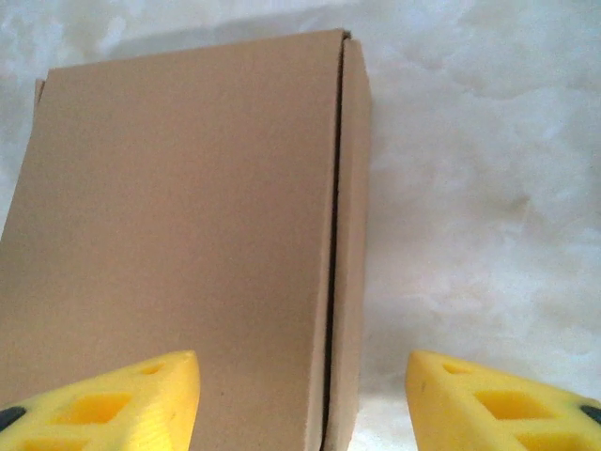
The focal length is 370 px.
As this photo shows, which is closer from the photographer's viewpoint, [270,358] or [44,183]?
[270,358]

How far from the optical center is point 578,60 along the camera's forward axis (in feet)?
0.492

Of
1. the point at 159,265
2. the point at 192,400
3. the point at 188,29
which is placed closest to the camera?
the point at 192,400

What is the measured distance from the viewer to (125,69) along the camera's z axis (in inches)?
6.27

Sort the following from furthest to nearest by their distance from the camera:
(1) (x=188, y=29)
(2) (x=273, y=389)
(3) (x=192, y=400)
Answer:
(1) (x=188, y=29)
(2) (x=273, y=389)
(3) (x=192, y=400)

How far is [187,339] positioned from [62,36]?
0.235 m

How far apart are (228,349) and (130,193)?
0.239 feet

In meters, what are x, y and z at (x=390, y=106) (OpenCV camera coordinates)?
(0.042, -0.058, 0.173)

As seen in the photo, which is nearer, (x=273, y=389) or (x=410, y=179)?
(x=273, y=389)

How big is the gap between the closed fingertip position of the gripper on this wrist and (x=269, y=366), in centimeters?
2.6

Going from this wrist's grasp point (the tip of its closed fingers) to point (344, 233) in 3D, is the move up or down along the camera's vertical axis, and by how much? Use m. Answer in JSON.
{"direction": "up", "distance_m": 0.034}

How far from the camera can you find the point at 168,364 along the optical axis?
0.267 ft

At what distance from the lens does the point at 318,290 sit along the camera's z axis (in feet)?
0.381

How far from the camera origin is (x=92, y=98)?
161 mm

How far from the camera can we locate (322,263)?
0.118m

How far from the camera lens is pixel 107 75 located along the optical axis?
0.530ft

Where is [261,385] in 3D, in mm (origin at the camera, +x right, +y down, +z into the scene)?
(-12, 49, 115)

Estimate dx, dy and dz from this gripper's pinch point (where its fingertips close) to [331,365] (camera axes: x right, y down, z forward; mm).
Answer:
(10, 9, 27)

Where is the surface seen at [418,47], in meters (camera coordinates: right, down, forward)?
(0.055, -0.085, 0.170)

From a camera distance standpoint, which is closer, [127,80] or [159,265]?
[159,265]

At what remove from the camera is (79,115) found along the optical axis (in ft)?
0.529

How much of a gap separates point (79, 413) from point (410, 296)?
5.28 inches

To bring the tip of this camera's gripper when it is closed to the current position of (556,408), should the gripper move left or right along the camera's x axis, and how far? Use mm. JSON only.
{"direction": "right", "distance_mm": 44}

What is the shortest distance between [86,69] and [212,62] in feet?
0.217

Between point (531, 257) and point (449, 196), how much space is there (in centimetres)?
4.2

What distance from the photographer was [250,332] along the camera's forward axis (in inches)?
4.70

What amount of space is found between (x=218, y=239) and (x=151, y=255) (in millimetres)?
28
